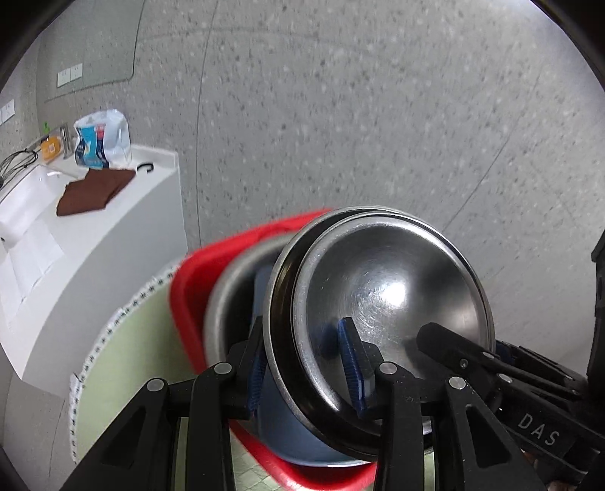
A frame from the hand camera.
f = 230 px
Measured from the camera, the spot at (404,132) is 29.3 cm away.
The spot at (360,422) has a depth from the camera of 8.0 cm.
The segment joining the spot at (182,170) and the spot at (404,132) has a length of 42.8 cm.
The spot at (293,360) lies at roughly 9.4 cm from the camera.
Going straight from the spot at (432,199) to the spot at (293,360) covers 37.6 cm.
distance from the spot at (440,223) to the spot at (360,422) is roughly 40.5 cm
